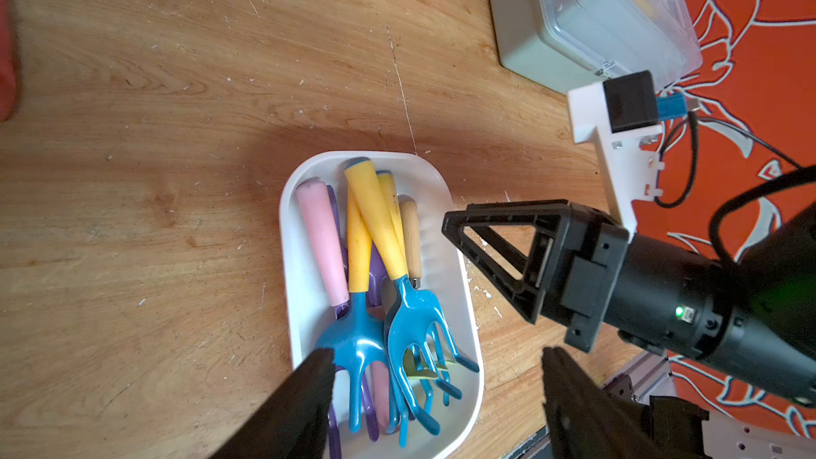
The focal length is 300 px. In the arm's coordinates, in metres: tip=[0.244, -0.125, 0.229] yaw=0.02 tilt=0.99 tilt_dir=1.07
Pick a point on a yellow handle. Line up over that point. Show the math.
Yellow handle: pixel (365, 188)
Spot straight below the gripper: (283, 327)
Error right in the picture ≈ 0.041 m
Error up in the picture ≈ 0.110 m
Picture right, in the arm's axes = (cos(yaw), sin(yaw)) = (cos(0.02), sin(0.02)) = (1.000, 0.020)
Picture up, in the arm's axes = (-sin(yaw), cos(yaw)) = (-0.020, 1.000)
Move = error right × picture right + error up × picture up = 0.041 × (1.000, 0.020) + 0.110 × (-0.020, 1.000) = (0.039, 0.111) m
New position = tip + move = (0.244, -0.125) + (0.039, 0.111) = (0.283, -0.014) m
Distance to move = √(0.039² + 0.111²) = 0.118 m
Lined up to begin with (within 0.02 m)? 0.118 ≥ 0.02, so no
